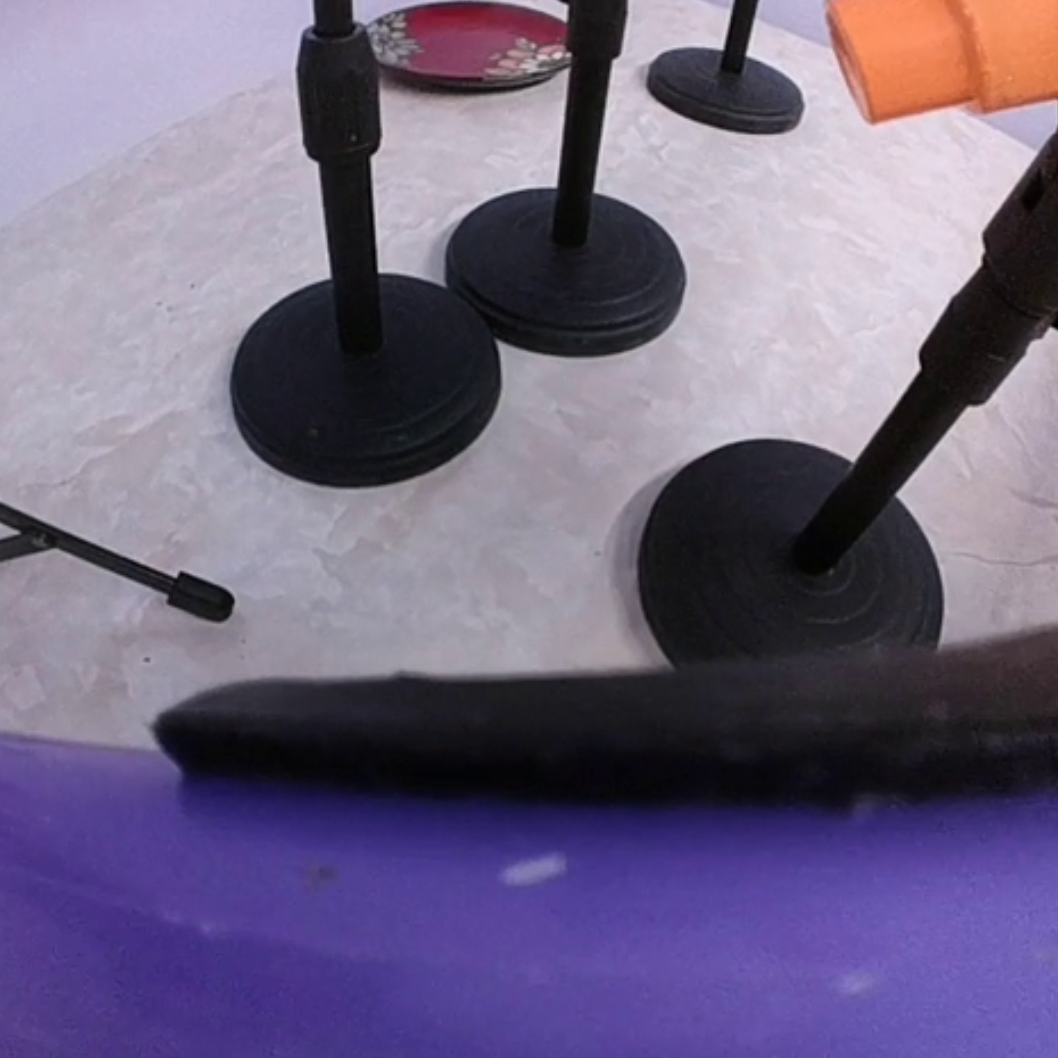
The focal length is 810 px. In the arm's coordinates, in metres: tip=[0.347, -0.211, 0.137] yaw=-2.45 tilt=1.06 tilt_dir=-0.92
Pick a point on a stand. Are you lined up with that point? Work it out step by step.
Stand: at (572, 274)
Going straight down, the gripper lands at: (508, 982)
Error right in the image ≈ 0.029 m
Error up in the image ≈ 0.276 m
Image right, in the arm's axes = (cos(yaw), sin(yaw)) = (cos(-2.45), sin(-2.45)) = (-0.770, -0.638)
Image up, in the arm's axes = (-sin(yaw), cos(yaw)) = (0.638, -0.770)
Move = error right × image right + error up × image up = 0.029 × (-0.770, -0.638) + 0.276 × (0.638, -0.770) = (0.154, -0.231) m
Target = tip + move = (0.347, -0.211) + (0.154, -0.231) = (0.501, -0.442) m
Length of the move = √(0.154² + (-0.231)²) = 0.278 m
Lined up (within 0.02 m)? 0.278 ≥ 0.02, so no
